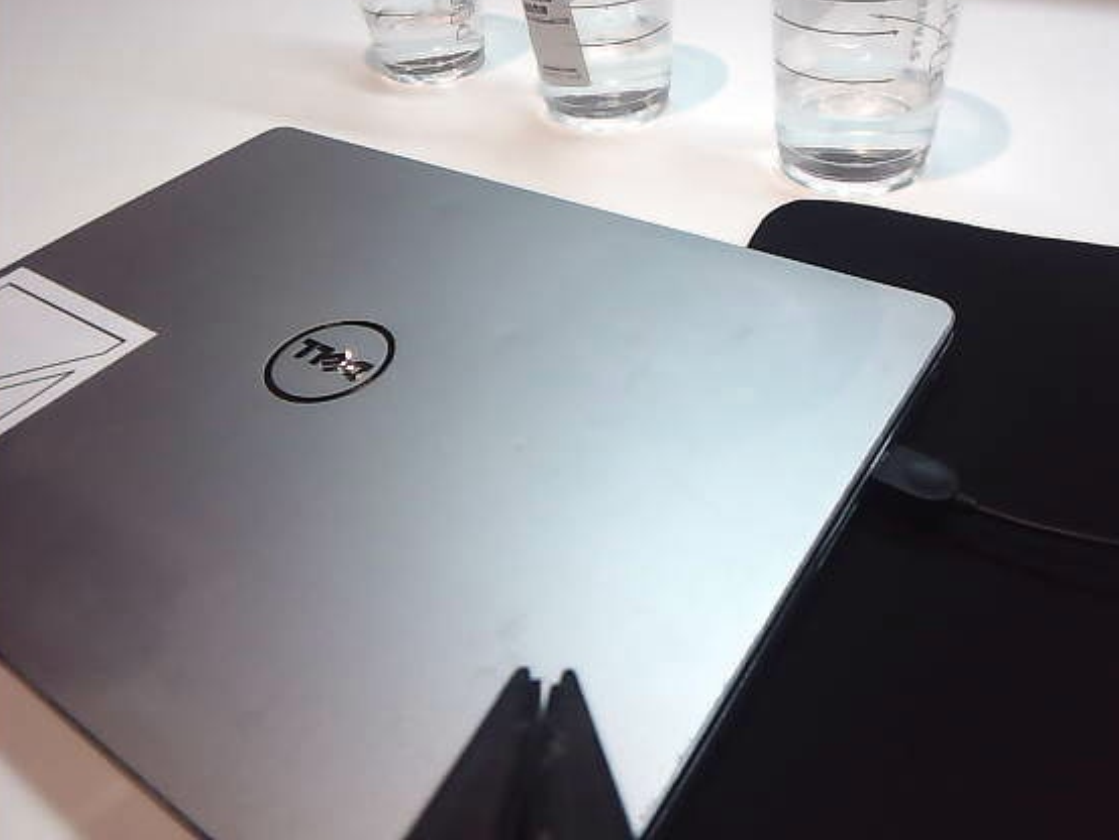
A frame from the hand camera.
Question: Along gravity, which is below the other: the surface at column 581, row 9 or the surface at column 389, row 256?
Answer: the surface at column 389, row 256

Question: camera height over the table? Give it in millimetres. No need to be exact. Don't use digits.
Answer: one hundred ninety-seven millimetres

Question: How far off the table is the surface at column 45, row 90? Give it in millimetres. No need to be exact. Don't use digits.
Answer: zero millimetres

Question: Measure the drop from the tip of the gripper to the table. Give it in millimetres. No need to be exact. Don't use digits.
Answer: one hundred nine millimetres

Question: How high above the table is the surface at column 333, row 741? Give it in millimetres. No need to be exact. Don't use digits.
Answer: nineteen millimetres

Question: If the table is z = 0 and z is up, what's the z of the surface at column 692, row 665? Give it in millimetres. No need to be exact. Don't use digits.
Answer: nineteen millimetres

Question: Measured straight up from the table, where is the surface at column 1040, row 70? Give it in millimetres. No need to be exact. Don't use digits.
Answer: zero millimetres

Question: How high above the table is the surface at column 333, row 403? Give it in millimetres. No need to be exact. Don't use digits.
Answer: twenty millimetres

